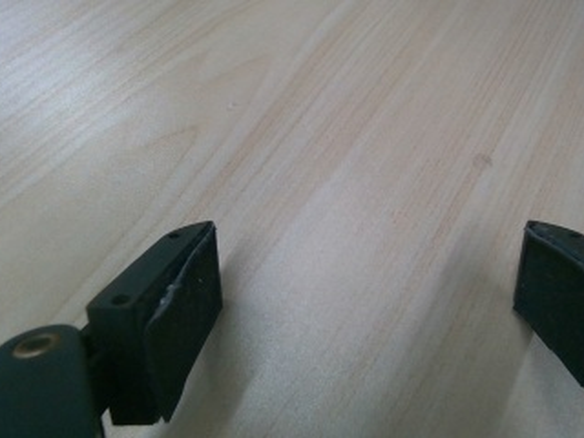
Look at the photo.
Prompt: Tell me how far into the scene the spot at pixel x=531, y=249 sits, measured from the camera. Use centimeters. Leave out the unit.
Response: 7.7

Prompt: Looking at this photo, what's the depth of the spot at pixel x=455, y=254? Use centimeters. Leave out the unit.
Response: 10.7

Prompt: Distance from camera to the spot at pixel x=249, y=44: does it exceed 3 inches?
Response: Yes

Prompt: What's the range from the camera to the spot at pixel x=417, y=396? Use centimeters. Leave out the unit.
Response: 9.1

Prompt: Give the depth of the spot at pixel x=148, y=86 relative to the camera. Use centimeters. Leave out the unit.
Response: 14.9

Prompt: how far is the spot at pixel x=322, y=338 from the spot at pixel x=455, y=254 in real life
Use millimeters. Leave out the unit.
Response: 44

